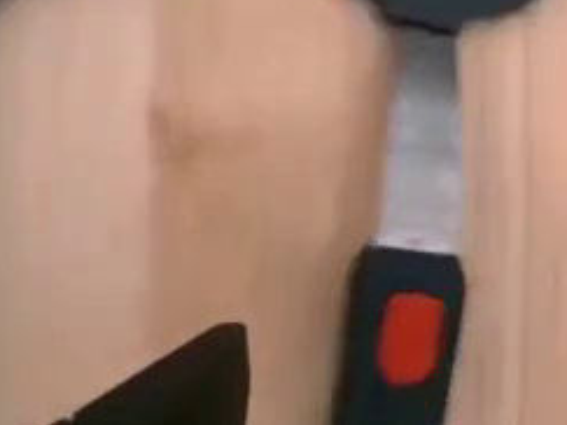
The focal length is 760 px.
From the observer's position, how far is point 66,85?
17.7cm

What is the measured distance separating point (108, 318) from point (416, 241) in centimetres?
7.6

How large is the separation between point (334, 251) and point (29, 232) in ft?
0.232

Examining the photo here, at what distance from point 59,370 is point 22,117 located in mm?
58

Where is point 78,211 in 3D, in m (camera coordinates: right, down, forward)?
(-0.046, 0.000, 0.178)

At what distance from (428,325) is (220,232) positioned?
0.054m

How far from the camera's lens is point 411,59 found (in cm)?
18.8

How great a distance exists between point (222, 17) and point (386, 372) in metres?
0.092

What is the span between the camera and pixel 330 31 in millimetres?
185

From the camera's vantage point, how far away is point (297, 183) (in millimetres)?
184

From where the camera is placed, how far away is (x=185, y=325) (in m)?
0.181

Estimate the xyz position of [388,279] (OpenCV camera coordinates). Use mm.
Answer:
(25, 16, 176)

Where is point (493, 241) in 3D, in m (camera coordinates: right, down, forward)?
(0.055, 0.008, 0.191)

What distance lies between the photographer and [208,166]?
182 millimetres

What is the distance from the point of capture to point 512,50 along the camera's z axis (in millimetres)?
192

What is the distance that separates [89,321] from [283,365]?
0.152ft

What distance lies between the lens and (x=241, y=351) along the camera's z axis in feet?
0.343

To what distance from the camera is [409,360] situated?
17.6cm
